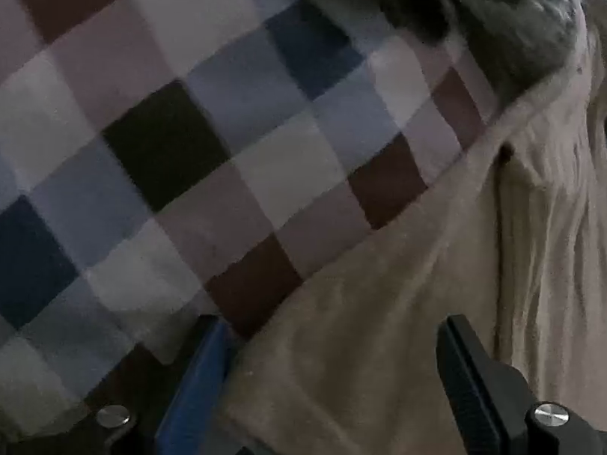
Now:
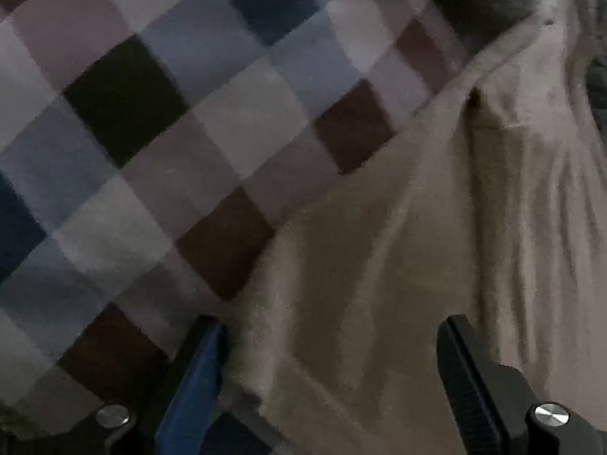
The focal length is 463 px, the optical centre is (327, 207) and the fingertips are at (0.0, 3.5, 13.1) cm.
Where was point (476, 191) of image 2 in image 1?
[500, 245]
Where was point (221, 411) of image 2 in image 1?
[240, 444]
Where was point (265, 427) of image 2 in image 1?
out of view
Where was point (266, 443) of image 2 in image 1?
out of view
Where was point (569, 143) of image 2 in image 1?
[589, 192]
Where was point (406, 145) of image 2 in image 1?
[436, 200]
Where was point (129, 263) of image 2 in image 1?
[159, 305]
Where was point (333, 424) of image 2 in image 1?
out of view
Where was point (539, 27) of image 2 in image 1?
[569, 77]
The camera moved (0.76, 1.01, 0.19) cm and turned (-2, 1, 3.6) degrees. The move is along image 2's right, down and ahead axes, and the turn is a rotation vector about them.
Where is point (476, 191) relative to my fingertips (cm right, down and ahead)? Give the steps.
In image 1: (500, 245)
Lens distortion: too large to triangulate
Depth by eye ~ 16.6 cm
Right of the camera ~ 5.5 cm
Down from the camera ~ -0.6 cm
Offset = (right, down, depth) - fingertips = (5.5, -0.6, 16.6) - (0.0, 3.5, 13.1) = (5.5, -4.1, 3.5) cm
Is that point where the fingertips would close? no
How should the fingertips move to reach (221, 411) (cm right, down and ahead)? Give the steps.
In image 1: (240, 444)
Lens distortion: too large to triangulate
Depth by eye ~ 13.0 cm
Right of the camera ~ -3.3 cm
Down from the camera ~ 6.3 cm
Offset = (right, down, depth) - fingertips = (-3.3, 6.3, 13.0) - (0.0, 3.5, 13.1) = (-3.3, 2.8, -0.1) cm
Is that point where the fingertips would close? no
